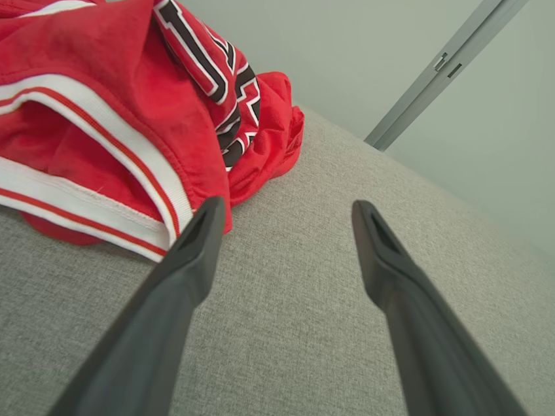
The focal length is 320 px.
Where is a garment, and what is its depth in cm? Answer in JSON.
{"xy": [57, 85], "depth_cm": 14.1}
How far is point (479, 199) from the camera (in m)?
0.795
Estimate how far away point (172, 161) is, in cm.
16.6
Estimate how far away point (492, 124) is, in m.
0.685
